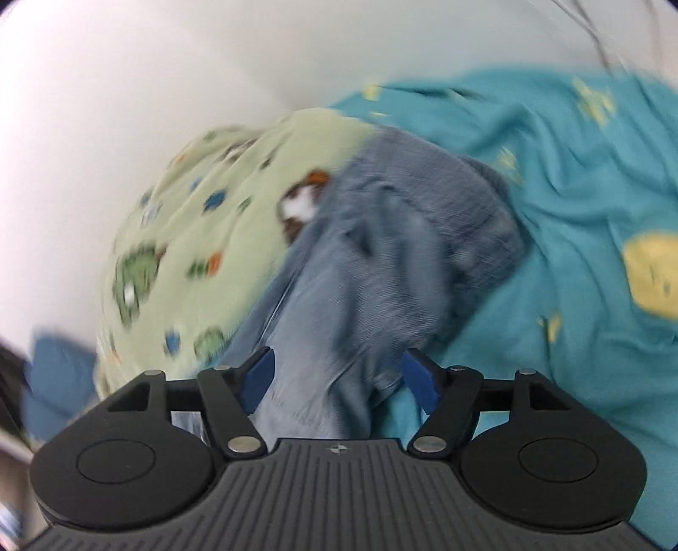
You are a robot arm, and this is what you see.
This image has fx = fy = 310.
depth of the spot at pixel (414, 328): 194 mm.
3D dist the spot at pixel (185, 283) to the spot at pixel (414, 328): 470 mm.
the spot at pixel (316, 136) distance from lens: 438 mm.
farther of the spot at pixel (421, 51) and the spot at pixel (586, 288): The spot at pixel (421, 51).
